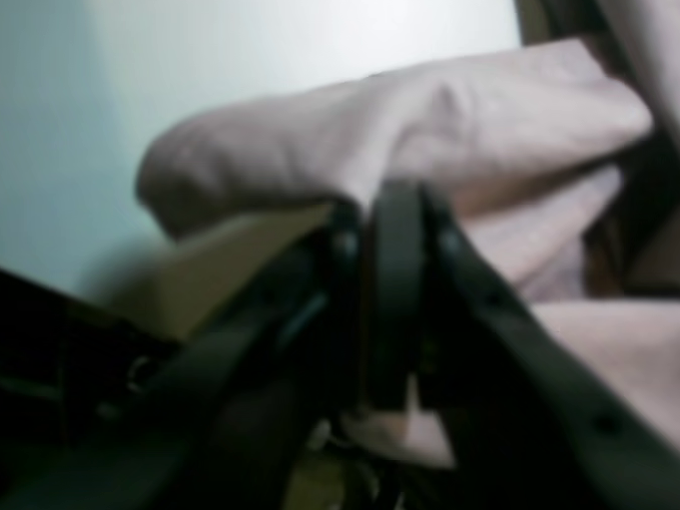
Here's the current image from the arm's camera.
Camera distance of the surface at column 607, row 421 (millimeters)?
I'd say 61 millimeters.
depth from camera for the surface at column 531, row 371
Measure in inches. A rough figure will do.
3 inches from the camera.
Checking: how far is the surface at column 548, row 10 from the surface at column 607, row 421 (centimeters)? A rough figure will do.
Roughly 19 centimeters.
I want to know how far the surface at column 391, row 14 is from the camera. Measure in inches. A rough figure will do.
8 inches.
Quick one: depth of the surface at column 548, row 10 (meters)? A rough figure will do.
I'd say 0.21 meters.
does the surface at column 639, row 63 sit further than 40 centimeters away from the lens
No
